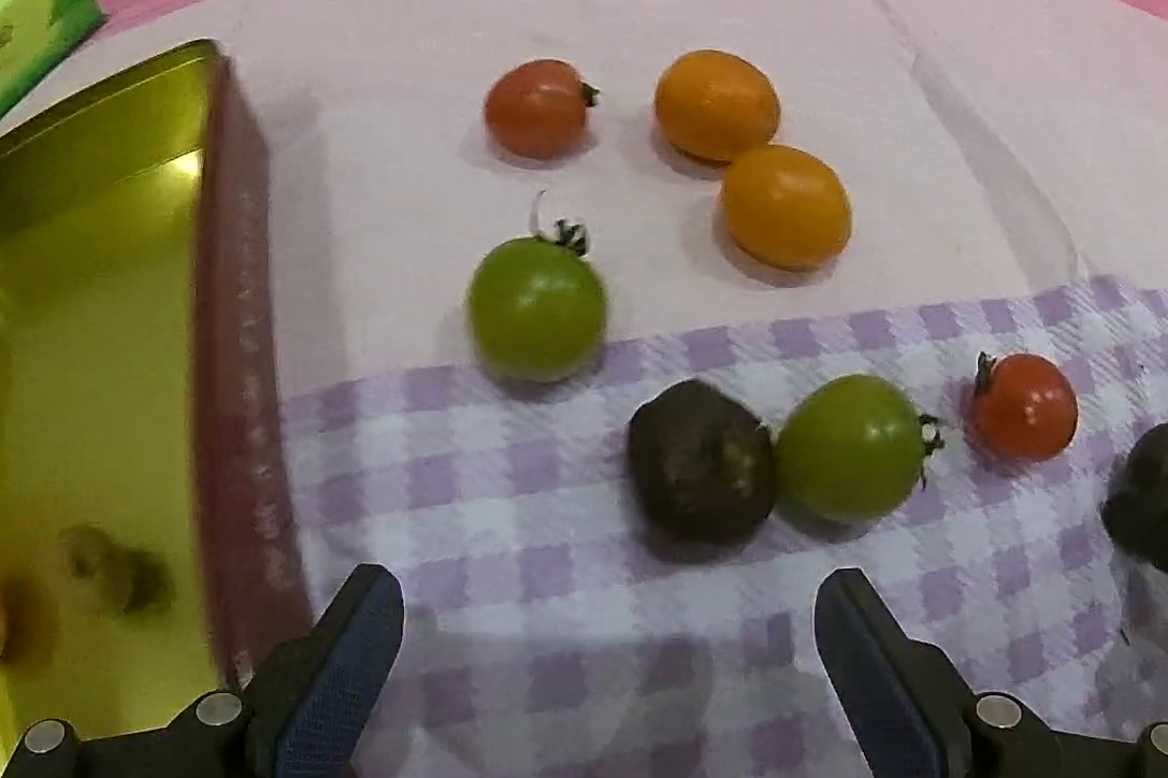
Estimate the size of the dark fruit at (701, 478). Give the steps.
Actual span ≈ 3.6 cm
Opposite edges: (698, 380), (704, 542)
Span in the image = sqrt((704 - 698)^2 + (542 - 380)^2) = 162 px
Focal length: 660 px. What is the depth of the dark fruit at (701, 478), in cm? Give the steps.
Depth = focal length * actual span / span in the image = 660 * 3.6 / 162 = 14.7 cm
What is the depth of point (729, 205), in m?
0.178
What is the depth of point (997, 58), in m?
0.247
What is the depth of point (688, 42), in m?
0.234
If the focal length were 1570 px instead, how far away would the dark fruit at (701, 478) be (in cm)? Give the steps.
Depth = focal length * actual span / span in the image = 1570 * 3.6 / 162 = 34.9 cm
